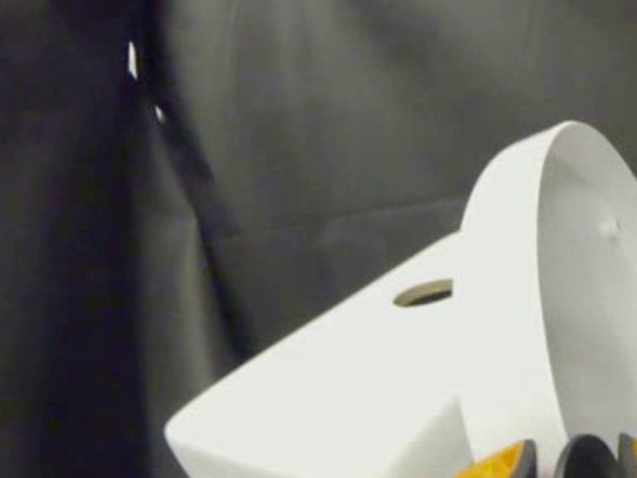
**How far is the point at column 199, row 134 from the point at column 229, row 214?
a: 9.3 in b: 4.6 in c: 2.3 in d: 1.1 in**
b

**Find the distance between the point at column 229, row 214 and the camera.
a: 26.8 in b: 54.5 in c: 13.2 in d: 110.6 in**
a

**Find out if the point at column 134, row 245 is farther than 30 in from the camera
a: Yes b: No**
b

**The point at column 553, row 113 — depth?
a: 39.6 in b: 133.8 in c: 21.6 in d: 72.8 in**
c

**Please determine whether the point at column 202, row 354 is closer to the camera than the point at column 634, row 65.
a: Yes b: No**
b

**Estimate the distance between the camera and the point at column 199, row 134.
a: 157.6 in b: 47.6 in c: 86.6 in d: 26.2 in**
d

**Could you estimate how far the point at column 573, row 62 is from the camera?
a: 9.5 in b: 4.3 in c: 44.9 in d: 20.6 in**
d

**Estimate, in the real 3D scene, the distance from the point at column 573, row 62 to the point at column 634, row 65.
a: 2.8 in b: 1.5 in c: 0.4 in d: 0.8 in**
a

